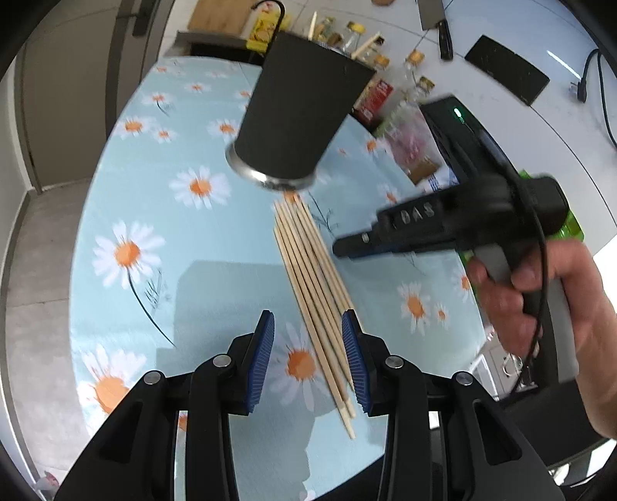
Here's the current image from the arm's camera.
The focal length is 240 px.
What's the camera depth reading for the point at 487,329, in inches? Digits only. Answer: 12.3
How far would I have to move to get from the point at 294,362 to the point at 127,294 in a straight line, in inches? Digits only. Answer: 5.2
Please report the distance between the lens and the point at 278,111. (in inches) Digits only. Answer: 7.5
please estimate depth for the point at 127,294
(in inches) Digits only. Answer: 5.2
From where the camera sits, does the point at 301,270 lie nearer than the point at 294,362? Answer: No.
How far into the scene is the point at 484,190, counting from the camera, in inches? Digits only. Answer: 3.7
